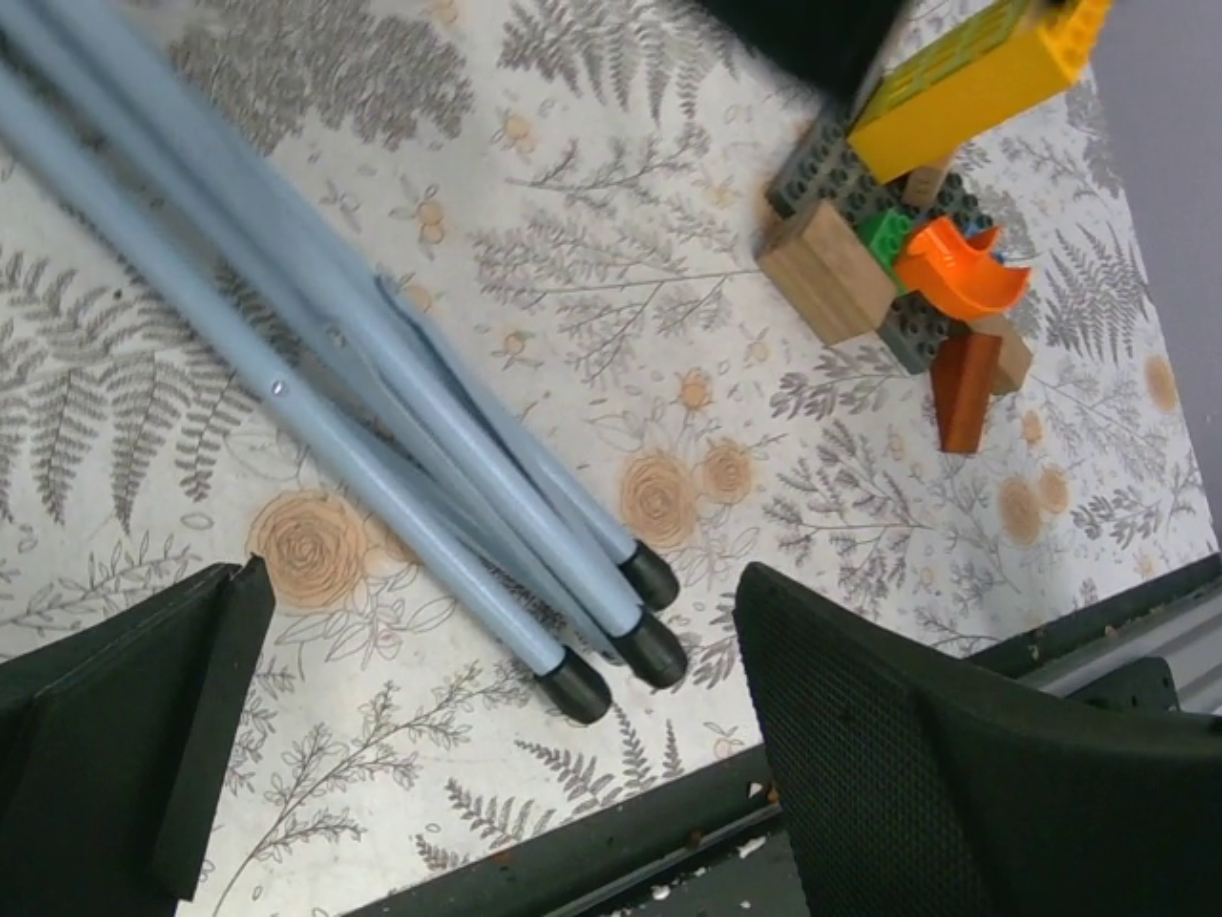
the small brown wooden block at column 818, row 262 physical width: 4 cm
true length of the small brown wooden block at column 818, row 262: 7 cm
